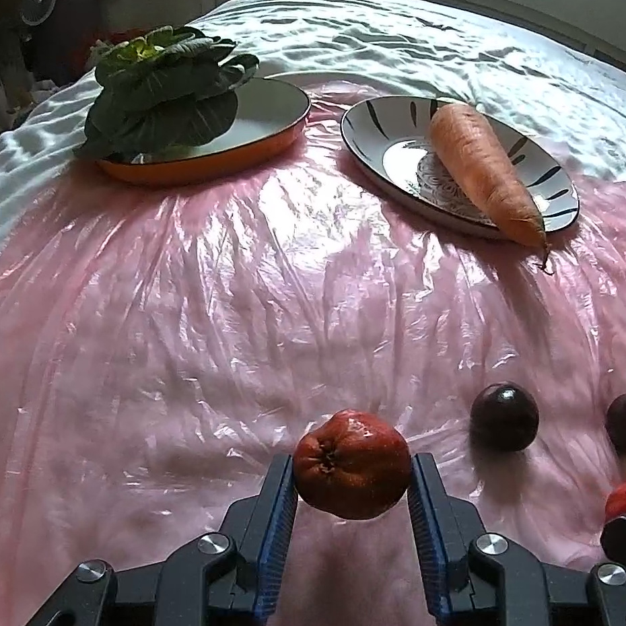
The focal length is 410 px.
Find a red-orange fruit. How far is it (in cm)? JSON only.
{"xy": [352, 475], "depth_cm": 10.1}
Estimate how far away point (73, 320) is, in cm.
15.0
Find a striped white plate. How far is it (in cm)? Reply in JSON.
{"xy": [388, 133], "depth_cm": 30.5}
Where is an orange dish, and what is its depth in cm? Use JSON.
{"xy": [272, 106], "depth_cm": 27.4}
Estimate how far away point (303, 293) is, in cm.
17.5
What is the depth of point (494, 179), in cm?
21.5
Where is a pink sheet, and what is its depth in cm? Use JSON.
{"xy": [211, 324], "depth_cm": 15.8}
